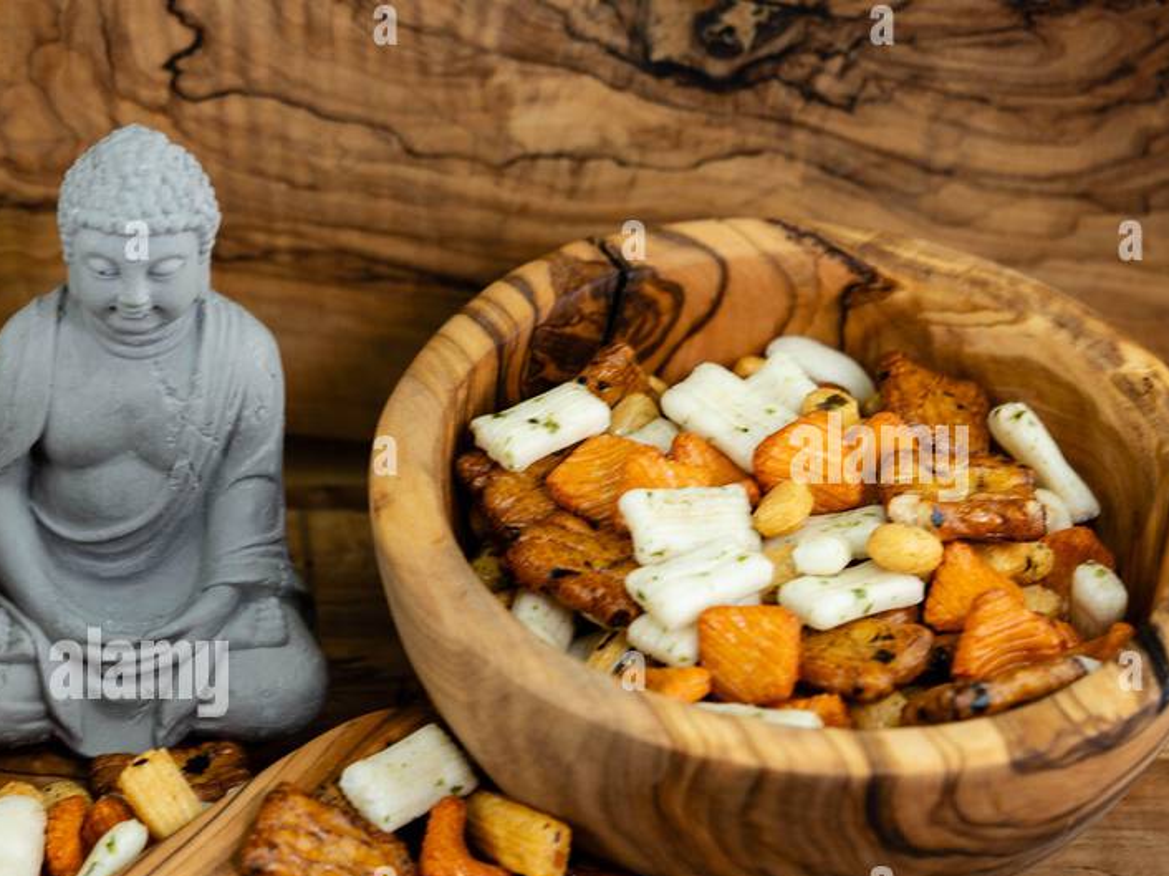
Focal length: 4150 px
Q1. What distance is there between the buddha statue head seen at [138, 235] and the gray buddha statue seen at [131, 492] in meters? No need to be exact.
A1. 0.07

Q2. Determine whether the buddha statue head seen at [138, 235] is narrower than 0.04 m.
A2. Yes.

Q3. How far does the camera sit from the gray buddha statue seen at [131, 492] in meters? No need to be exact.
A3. 0.82

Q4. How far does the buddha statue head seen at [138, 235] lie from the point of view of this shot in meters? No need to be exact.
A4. 0.77

